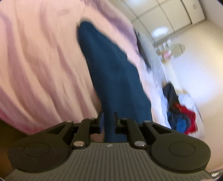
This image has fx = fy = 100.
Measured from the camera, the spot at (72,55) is 21.6 centimeters away.
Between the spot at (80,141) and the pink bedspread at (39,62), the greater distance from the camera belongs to the pink bedspread at (39,62).
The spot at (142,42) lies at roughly 80.1 centimeters from the camera.
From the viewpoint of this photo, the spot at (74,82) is 19.1 centimeters away.
